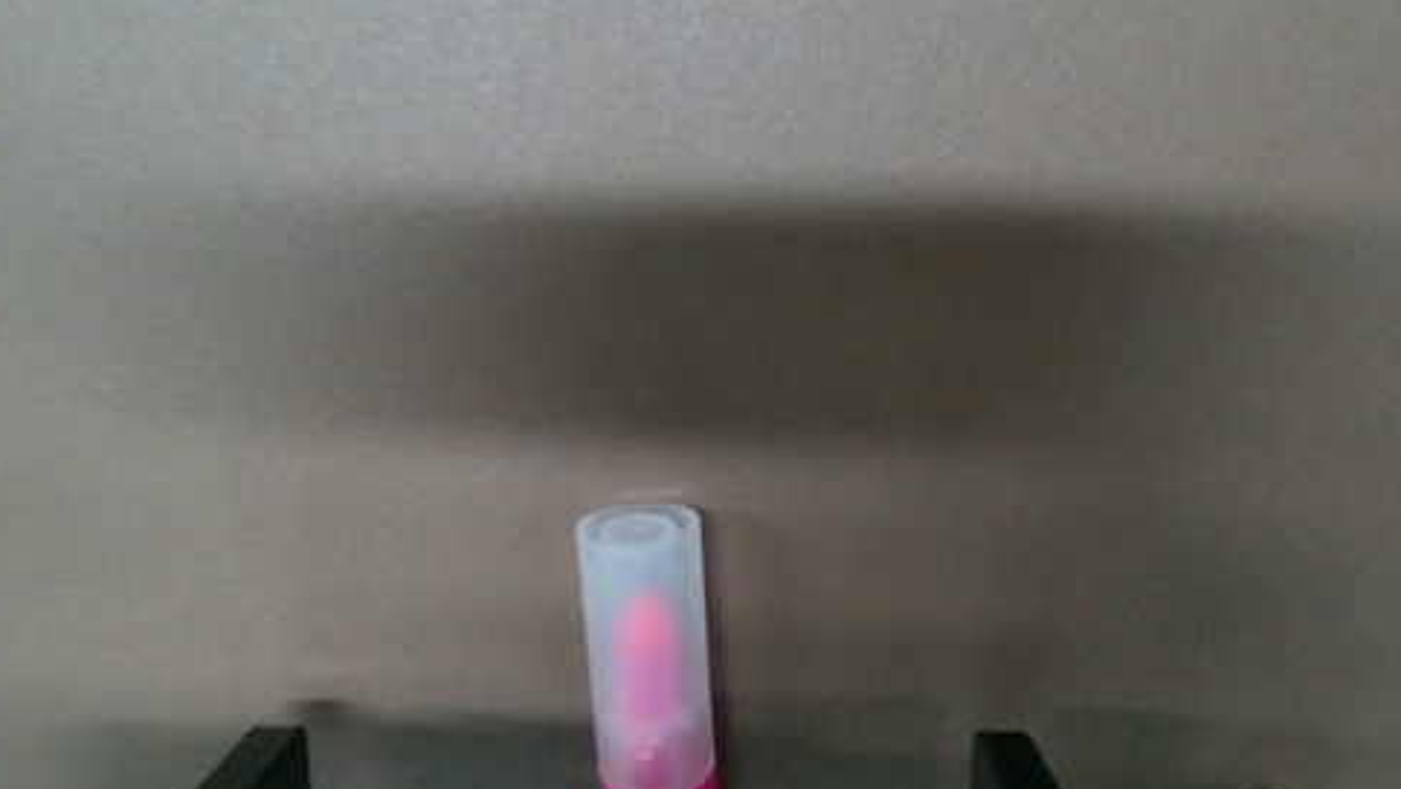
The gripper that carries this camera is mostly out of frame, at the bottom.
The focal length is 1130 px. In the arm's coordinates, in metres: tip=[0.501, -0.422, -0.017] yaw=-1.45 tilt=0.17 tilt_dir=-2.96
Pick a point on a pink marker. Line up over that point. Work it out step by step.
Pink marker: pixel (642, 552)
Going straight down, the gripper lands at: (643, 756)
Error right in the image ≈ 0.002 m
Error up in the image ≈ 0.040 m
Image right, in the arm's axes = (cos(yaw), sin(yaw)) = (cos(-1.45), sin(-1.45)) = (0.121, -0.993)
Image up, in the arm's axes = (-sin(yaw), cos(yaw)) = (0.993, 0.121)
Move = error right × image right + error up × image up = 0.002 × (0.121, -0.993) + 0.040 × (0.993, 0.121) = (0.040, 0.003) m
New position = tip + move = (0.501, -0.422) + (0.040, 0.003) = (0.541, -0.419) m
Distance to move = √(0.040² + 0.003²) = 0.040 m
Lined up already (within 0.02 m)? 0.040 ≥ 0.02, so no
